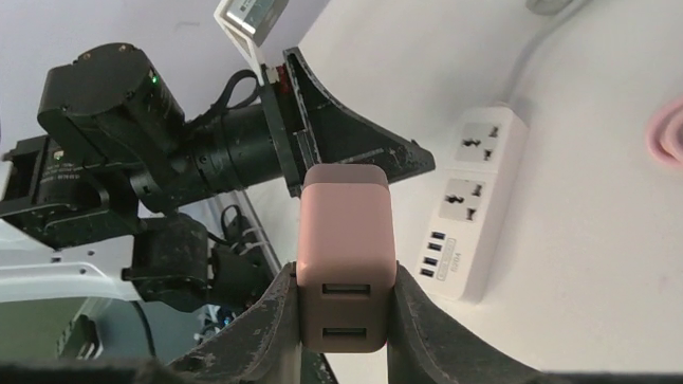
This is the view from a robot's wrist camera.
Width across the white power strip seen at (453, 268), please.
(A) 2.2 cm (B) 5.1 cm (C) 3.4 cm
B
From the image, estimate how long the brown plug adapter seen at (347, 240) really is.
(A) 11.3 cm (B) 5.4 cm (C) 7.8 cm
B
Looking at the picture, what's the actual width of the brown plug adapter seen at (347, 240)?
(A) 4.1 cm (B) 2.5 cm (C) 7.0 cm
B
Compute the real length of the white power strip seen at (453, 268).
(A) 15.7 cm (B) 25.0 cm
A
